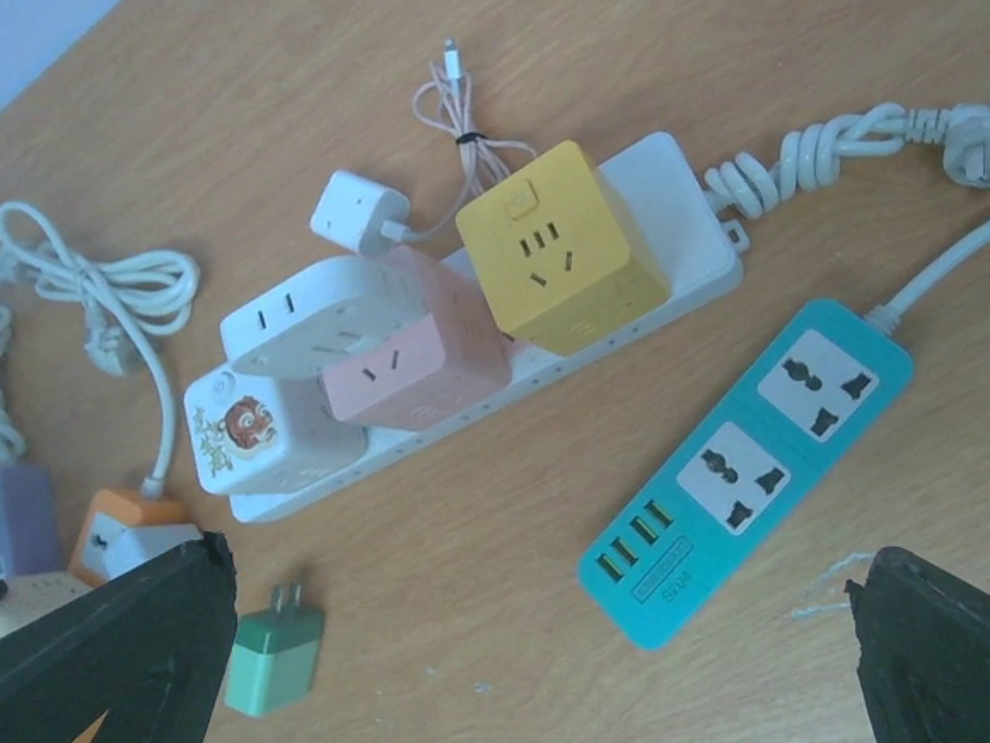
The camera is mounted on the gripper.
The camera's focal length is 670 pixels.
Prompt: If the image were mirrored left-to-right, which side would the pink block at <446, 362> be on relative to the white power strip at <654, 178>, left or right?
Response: Right

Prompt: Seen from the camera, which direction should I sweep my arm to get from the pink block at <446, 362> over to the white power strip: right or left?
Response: Right

